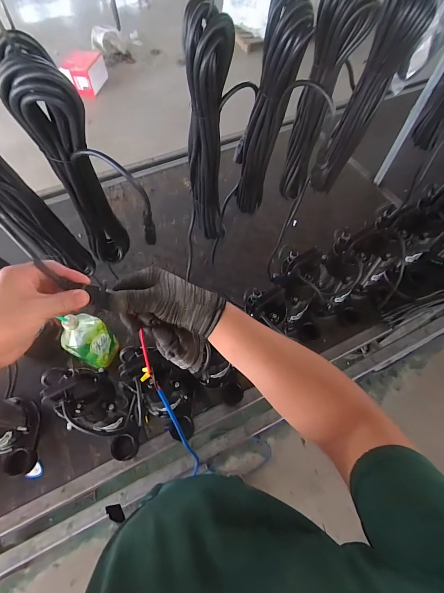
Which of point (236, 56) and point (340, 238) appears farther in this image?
point (236, 56)

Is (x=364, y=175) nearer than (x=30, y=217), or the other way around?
(x=30, y=217)

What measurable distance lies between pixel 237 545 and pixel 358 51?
28.36 inches

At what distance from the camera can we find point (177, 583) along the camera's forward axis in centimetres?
27.9

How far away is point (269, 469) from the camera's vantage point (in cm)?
143.8

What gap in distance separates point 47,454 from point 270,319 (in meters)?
0.623

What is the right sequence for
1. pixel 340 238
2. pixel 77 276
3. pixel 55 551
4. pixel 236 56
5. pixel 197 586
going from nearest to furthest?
1. pixel 197 586
2. pixel 77 276
3. pixel 340 238
4. pixel 236 56
5. pixel 55 551

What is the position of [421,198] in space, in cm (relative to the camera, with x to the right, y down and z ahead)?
(53.3, -26.1, 78.8)

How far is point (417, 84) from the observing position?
0.990 m

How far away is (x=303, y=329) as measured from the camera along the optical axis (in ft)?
2.667

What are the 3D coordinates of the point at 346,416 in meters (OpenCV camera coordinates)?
(0.149, 0.144, 0.359)

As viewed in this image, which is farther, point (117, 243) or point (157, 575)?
point (117, 243)

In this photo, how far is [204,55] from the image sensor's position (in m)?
0.327

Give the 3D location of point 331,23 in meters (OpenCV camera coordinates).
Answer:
(0.145, -0.362, 0.385)

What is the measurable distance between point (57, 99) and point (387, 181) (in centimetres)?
112.7

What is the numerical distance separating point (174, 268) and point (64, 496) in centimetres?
65.6

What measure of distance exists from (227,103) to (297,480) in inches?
63.64

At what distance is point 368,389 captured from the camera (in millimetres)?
1642

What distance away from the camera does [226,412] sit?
73.7cm

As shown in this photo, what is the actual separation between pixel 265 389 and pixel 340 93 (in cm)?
53.2

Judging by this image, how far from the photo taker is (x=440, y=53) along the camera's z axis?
32.89 inches

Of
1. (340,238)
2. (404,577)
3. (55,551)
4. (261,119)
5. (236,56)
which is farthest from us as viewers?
(55,551)

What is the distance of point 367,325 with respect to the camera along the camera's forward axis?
848 millimetres
